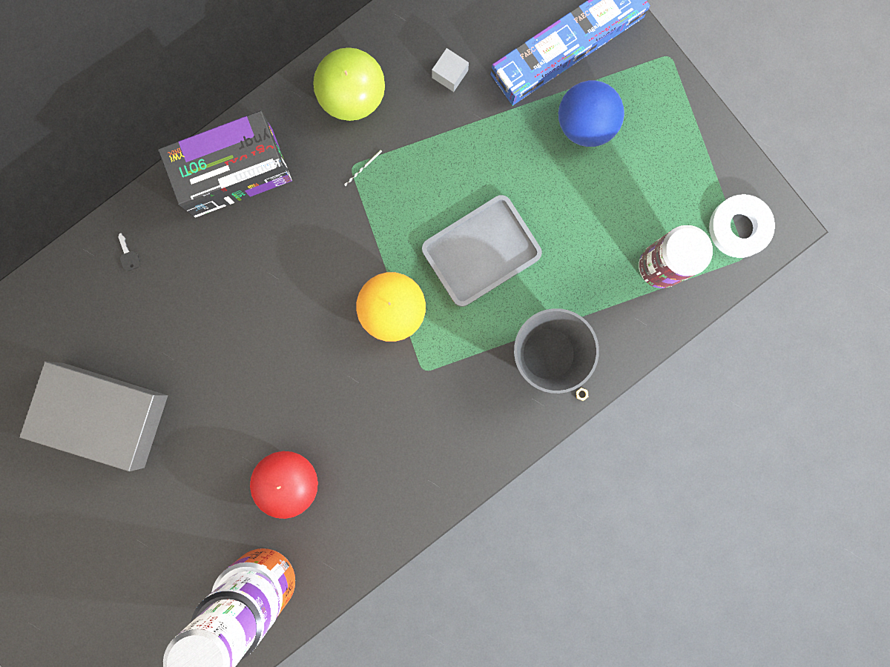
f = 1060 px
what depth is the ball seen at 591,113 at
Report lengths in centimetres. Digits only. 116.4
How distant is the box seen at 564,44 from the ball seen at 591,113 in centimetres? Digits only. 9.8
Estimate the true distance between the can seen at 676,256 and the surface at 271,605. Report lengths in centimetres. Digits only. 54.0
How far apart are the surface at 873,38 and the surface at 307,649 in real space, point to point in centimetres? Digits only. 149.6
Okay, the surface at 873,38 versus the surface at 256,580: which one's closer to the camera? surface at 256,580
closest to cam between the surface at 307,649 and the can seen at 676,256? can seen at 676,256
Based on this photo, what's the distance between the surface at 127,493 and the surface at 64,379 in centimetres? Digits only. 15.2
